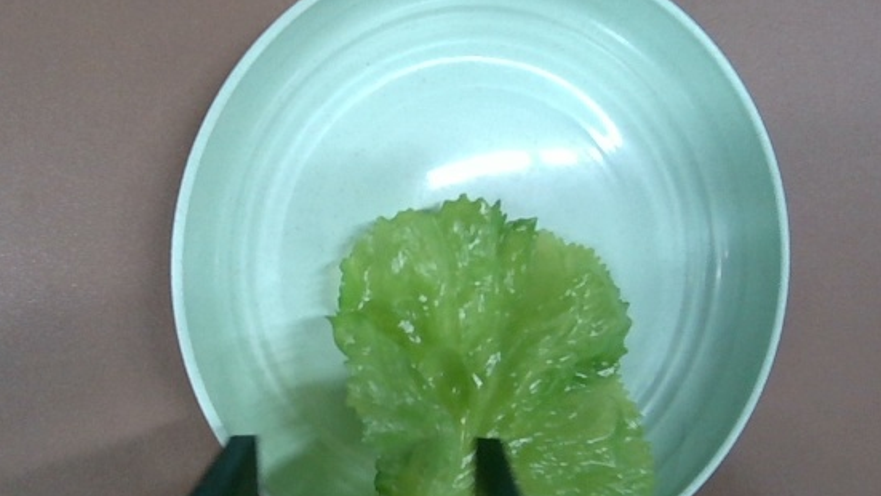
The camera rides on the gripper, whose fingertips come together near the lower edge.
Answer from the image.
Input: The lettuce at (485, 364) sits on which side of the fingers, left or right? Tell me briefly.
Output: Confirmed: right.
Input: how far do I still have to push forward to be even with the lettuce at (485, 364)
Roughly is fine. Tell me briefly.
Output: 20 millimeters in the pointing direction.
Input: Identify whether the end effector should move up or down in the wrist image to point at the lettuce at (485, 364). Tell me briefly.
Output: Looks like up.
